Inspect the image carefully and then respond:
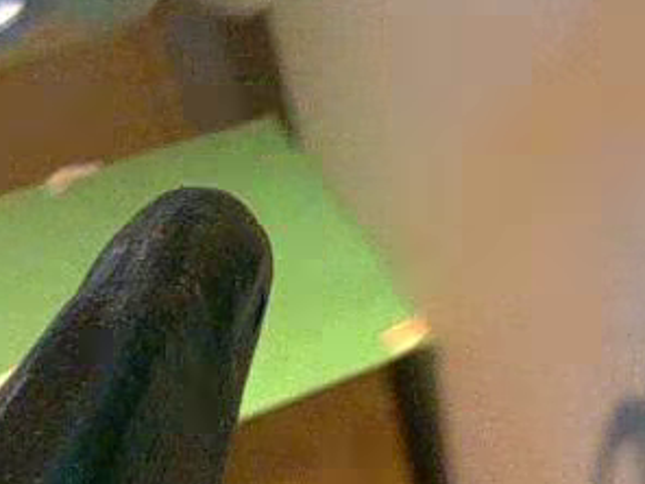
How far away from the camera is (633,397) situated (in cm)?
33.8

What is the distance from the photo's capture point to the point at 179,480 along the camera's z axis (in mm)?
76

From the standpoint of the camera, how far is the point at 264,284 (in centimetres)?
10.7

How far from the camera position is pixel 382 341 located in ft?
2.05

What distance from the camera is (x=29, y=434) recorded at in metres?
0.07

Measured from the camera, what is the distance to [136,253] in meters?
0.09

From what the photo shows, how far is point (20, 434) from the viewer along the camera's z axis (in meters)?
0.07

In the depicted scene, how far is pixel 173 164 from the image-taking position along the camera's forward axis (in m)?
0.90
